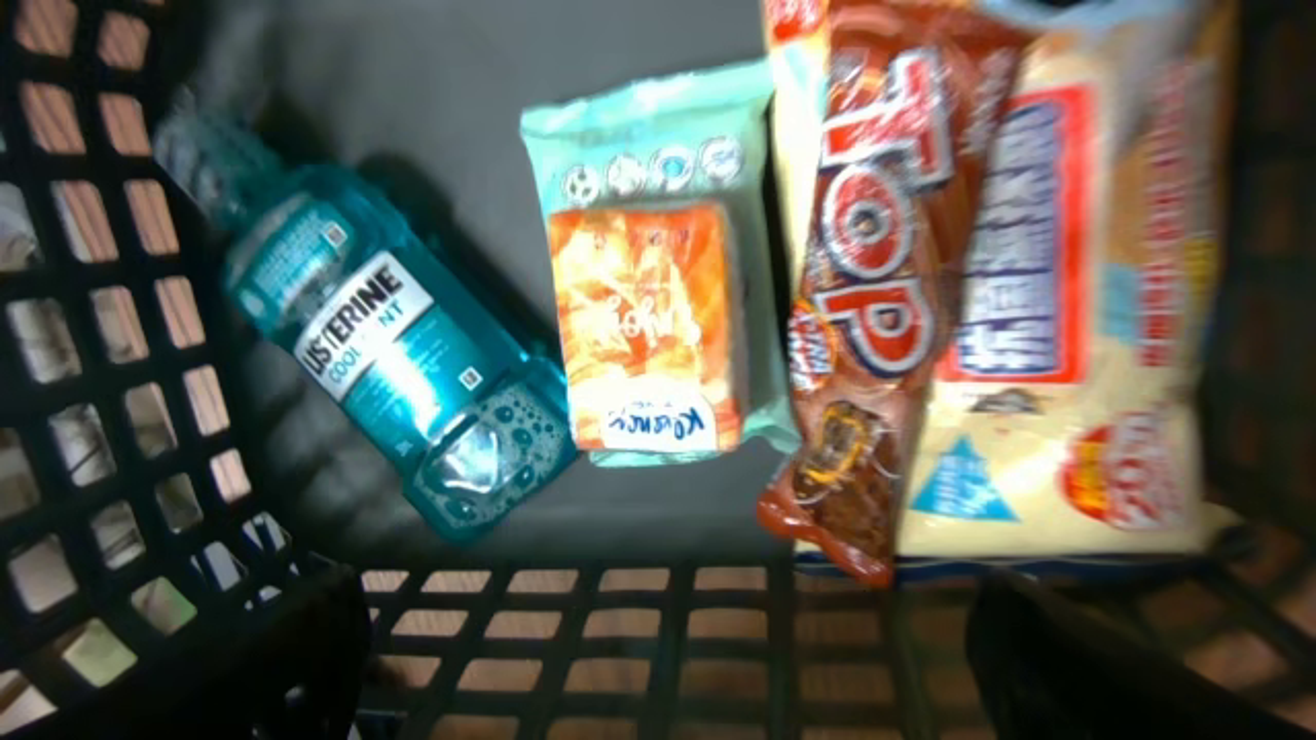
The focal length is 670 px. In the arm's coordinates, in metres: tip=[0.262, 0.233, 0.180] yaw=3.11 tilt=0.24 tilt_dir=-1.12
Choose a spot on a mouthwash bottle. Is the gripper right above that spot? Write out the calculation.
Mouthwash bottle: pixel (340, 286)
Going straight down, the gripper lands at: (700, 403)
Offset right in the picture ≈ -0.123 m
Offset up in the picture ≈ 0.029 m
Picture right, in the arm's axes = (cos(yaw), sin(yaw)) = (cos(3.11), sin(3.11)) = (-1.000, 0.032)
Picture up, in the arm's axes = (-sin(yaw), cos(yaw)) = (-0.032, -1.000)
Move = offset right × picture right + offset up × picture up = -0.123 × (-1.000, 0.032) + 0.029 × (-0.032, -1.000) = (0.122, -0.033) m
Goal = tip + move = (0.262, 0.233) + (0.122, -0.033) = (0.384, 0.200) m
Distance to move = √(0.122² + (-0.033)²) = 0.126 m
Lined up (within 0.02 m)? 0.126 ≥ 0.02, so no
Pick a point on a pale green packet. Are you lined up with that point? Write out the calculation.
Pale green packet: pixel (654, 142)
Going straight down, the gripper lands at: (700, 403)
Offset right in the picture ≈ -0.017 m
Offset up in the picture ≈ 0.075 m
Picture right, in the arm's axes = (cos(yaw), sin(yaw)) = (cos(3.11), sin(3.11)) = (-1.000, 0.032)
Picture up, in the arm's axes = (-sin(yaw), cos(yaw)) = (-0.032, -1.000)
Move = offset right × picture right + offset up × picture up = -0.017 × (-1.000, 0.032) + 0.075 × (-0.032, -1.000) = (0.015, -0.076) m
Goal = tip + move = (0.262, 0.233) + (0.015, -0.076) = (0.277, 0.157) m
Distance to move = √(0.015² + (-0.076)²) = 0.077 m
Lined up (within 0.02 m)? 0.077 ≥ 0.02, so no
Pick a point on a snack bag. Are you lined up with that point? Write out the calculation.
Snack bag: pixel (926, 60)
Going straight down, the gripper lands at: (700, 403)
Offset right in the picture ≈ 0.058 m
Offset up in the picture ≈ 0.095 m
Picture right, in the arm's axes = (cos(yaw), sin(yaw)) = (cos(3.11), sin(3.11)) = (-1.000, 0.032)
Picture up, in the arm's axes = (-sin(yaw), cos(yaw)) = (-0.032, -1.000)
Move = offset right × picture right + offset up × picture up = 0.058 × (-1.000, 0.032) + 0.095 × (-0.032, -1.000) = (-0.061, -0.093) m
Goal = tip + move = (0.262, 0.233) + (-0.061, -0.093) = (0.201, 0.140) m
Distance to move = √((-0.061)² + (-0.093)²) = 0.111 m
Lined up (within 0.02 m)? 0.111 ≥ 0.02, so no
